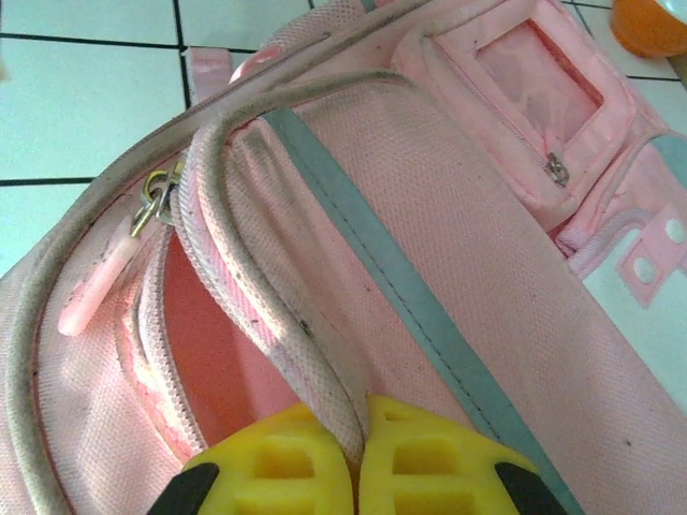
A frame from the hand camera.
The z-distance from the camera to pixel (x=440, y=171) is 14.0 centimeters.
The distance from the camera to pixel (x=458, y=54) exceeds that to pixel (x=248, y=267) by 13.7 centimeters.
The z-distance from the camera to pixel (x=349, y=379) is 8.0 centimeters.
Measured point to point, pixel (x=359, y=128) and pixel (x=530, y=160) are 10.8 centimeters apart.
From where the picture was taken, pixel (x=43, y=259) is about 10.1 centimeters away.
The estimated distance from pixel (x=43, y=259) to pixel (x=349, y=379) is 8.0 centimeters.
